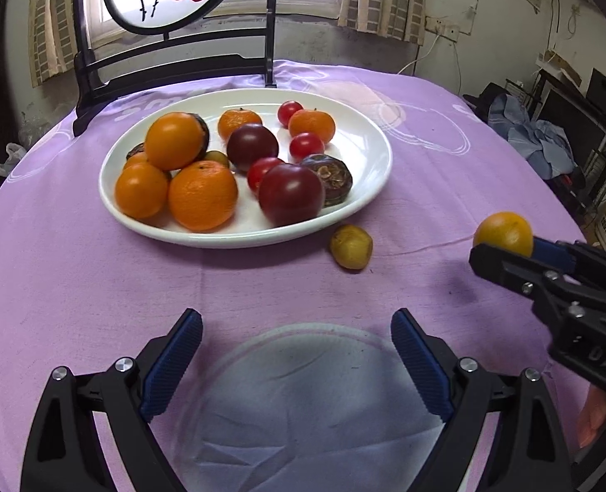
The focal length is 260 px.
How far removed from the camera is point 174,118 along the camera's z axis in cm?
12.8

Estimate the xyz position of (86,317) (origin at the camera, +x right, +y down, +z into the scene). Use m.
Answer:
(-0.138, 0.046, 0.115)

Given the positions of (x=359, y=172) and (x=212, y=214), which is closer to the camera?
(x=212, y=214)

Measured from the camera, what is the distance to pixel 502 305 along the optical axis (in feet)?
0.488

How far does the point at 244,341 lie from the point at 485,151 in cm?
39.4

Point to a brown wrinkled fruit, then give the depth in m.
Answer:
(333,177), 0.169 m

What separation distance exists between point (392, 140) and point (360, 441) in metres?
0.294

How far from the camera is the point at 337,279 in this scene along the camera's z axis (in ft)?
0.505

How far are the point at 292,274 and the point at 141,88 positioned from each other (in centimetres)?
42.9

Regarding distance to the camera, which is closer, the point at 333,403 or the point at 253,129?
the point at 333,403

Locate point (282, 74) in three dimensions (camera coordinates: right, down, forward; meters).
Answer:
(-0.036, -0.322, 0.404)

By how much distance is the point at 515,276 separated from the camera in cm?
8.5

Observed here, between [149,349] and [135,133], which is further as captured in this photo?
[135,133]

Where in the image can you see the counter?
[71, 286]

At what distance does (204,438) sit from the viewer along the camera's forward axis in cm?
9.1

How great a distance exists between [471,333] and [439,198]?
0.434 ft

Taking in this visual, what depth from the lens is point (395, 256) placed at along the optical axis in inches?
6.71

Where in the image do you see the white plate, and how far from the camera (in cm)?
(366,143), 22.4 cm

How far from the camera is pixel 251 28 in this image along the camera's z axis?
0.283 m

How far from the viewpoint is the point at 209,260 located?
6.01 inches
